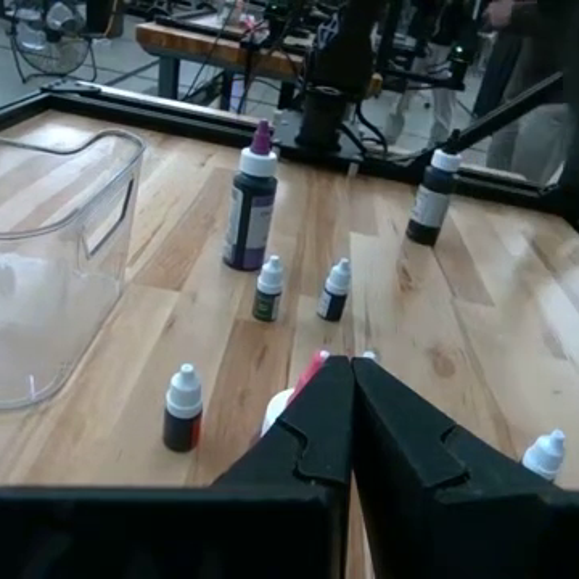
1. To protect a centred gripper from the white cap near [185, 386], on which side should a bumper pad go, left or right?
Left.
2. Advising a photographer using on-camera flash on two matching objects: which risks being underexposed, the white cap near [185, 386] or the purple bottle near [253, 193]?
The purple bottle.
3. Reading the image line by line, starting at the top like a page of text, which of the white cap near [185, 386] or the purple bottle near [253, 193] comes earlier?
The purple bottle.
4. If the camera's view of one object were obstructed by the other after lining them up, which would be doing the obstructing, the purple bottle near [253, 193] or the white cap near [185, 386]?
The white cap.
